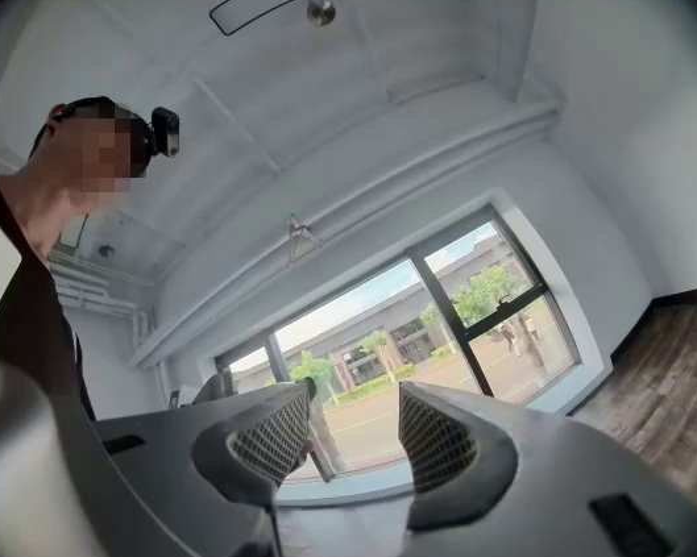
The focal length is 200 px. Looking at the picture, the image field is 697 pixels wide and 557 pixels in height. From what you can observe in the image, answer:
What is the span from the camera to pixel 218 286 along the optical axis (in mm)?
1252

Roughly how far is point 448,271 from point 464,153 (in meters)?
0.889

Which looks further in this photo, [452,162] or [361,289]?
[361,289]

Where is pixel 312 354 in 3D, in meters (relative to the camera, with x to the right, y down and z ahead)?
(-0.327, 0.701, 1.738)

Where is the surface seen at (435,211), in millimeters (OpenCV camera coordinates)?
(625, -488, 1338)

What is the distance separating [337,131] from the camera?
5.599 ft

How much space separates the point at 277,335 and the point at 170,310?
145.7cm

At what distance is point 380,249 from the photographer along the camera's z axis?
4.596 ft

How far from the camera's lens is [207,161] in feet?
4.794

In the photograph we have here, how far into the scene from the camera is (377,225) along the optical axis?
144.8 centimetres

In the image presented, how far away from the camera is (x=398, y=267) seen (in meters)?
1.665

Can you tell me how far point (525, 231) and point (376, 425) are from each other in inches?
76.62

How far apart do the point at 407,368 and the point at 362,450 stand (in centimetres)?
87.9

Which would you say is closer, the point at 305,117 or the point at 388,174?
the point at 388,174

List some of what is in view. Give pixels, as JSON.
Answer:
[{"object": "hanger", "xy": [302, 233]}, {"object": "window", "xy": [451, 327]}]

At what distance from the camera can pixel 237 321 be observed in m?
1.665

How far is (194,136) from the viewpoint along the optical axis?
1.225m
